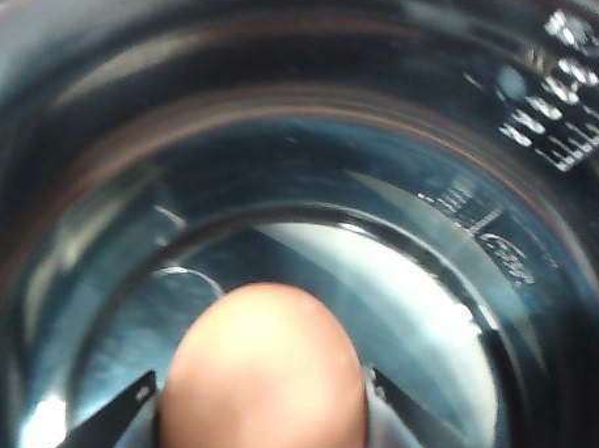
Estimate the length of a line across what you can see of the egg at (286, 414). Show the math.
Physical size ≈ 4.0 cm
Endpoints: (159, 436), (365, 402)
Size in the image = sqrt((365 - 159)^2 + (436 - 402)^2) = 209 px
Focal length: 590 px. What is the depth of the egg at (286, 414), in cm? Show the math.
Distance from the camera = focal length * physical size / size in the image = 590 * 4.0 / 209 = 11.3 cm
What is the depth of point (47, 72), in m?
0.12
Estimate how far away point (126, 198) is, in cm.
16.5
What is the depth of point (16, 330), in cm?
16.4
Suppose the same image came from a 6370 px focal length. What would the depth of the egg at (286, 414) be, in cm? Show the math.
Distance from the camera = focal length * physical size / size in the image = 6370 * 4.0 / 209 = 121.9 cm
